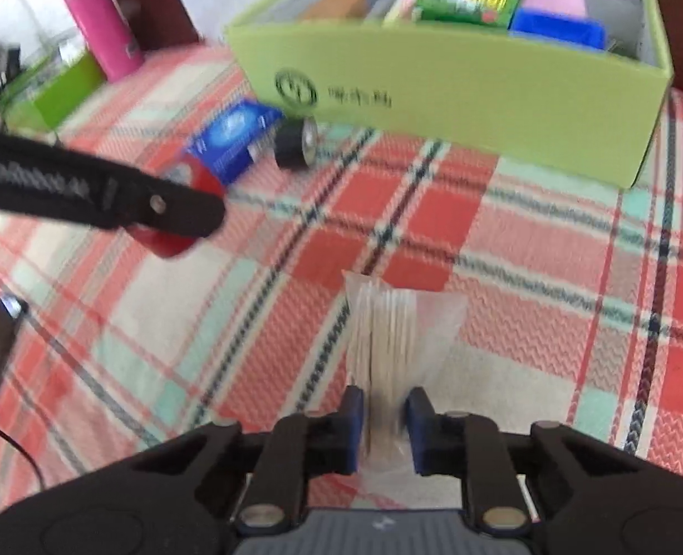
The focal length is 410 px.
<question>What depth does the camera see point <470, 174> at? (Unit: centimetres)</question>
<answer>Roughly 23.6 cm from the viewpoint.</answer>
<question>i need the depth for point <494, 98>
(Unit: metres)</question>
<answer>Its depth is about 0.201 m.</answer>
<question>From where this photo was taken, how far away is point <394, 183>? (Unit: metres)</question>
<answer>Roughly 0.248 m from the viewpoint.</answer>
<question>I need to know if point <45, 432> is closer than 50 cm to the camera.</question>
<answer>yes</answer>
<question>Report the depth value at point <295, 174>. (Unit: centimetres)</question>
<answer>I'd say 27.4 cm.</answer>
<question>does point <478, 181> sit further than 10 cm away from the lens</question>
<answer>yes</answer>
